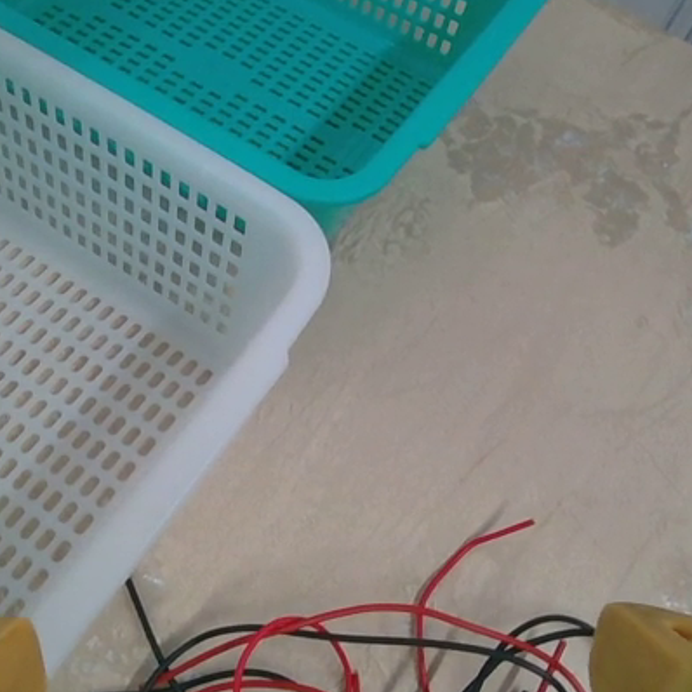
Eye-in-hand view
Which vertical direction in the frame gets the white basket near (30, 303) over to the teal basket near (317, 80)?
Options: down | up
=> up
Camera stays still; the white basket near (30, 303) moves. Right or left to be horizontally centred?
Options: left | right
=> right
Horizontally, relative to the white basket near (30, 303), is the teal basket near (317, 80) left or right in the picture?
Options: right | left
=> right
